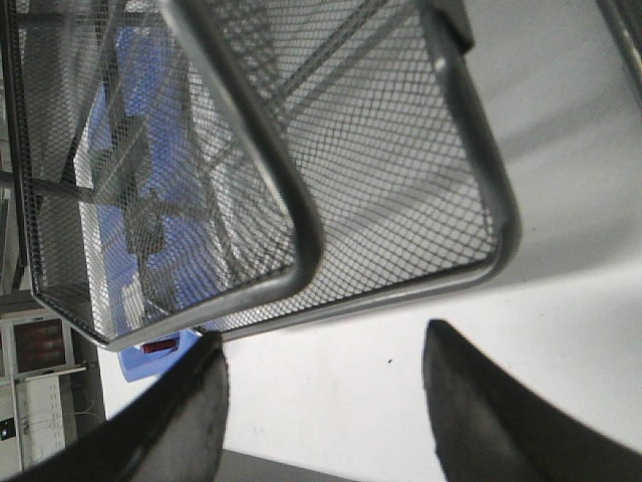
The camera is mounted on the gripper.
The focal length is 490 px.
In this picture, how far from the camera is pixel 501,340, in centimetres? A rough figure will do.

Pixel 501,340 sits about 19cm away.

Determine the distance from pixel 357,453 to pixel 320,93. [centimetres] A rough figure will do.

~19cm

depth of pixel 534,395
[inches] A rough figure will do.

It's roughly 3in from the lens.

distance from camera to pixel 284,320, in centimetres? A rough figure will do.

Looks like 23cm.

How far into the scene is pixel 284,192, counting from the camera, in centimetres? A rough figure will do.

It's about 9cm away.

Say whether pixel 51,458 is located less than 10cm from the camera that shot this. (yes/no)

yes

